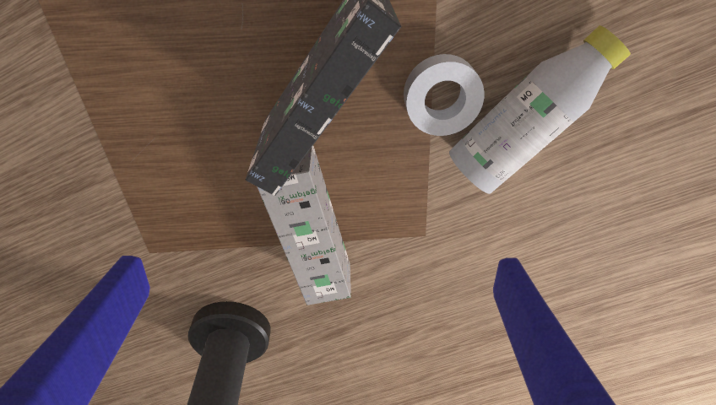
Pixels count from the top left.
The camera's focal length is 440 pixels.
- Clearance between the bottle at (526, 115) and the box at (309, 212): 111 millimetres
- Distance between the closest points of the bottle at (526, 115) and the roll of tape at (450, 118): 5 millimetres
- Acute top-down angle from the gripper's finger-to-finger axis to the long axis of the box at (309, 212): 77 degrees
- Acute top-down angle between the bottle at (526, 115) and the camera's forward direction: 42 degrees
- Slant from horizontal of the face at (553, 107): 18 degrees
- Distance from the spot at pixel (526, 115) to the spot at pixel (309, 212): 182 millimetres
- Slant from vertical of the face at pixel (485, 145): 40 degrees
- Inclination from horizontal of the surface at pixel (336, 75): 0 degrees
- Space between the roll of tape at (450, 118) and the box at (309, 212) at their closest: 84 millimetres
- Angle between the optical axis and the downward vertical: 35 degrees
